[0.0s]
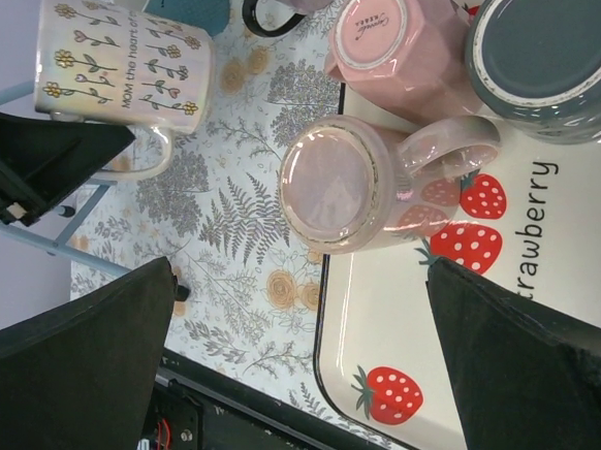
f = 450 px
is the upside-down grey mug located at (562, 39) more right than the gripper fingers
yep
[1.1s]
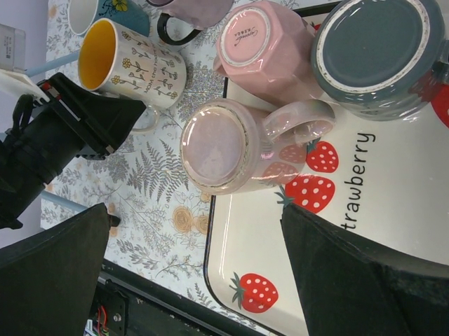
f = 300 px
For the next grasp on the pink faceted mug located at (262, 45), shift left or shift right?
right
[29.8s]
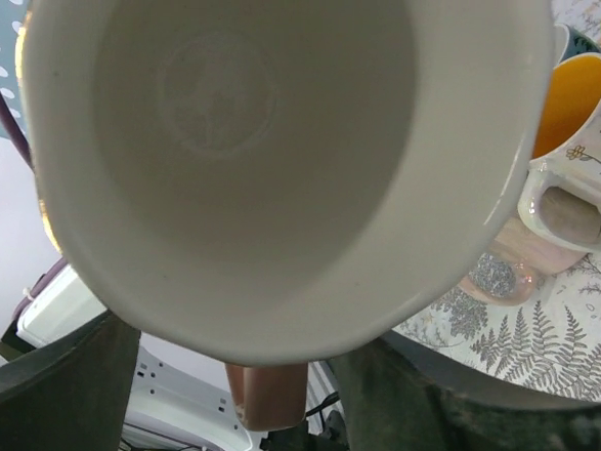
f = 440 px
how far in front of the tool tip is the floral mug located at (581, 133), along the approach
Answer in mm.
170
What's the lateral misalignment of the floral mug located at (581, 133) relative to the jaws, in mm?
right 236
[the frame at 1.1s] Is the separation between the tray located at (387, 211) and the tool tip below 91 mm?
nope
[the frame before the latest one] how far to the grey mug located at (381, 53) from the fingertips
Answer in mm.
173
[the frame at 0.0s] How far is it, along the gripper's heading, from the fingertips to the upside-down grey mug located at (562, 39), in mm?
121
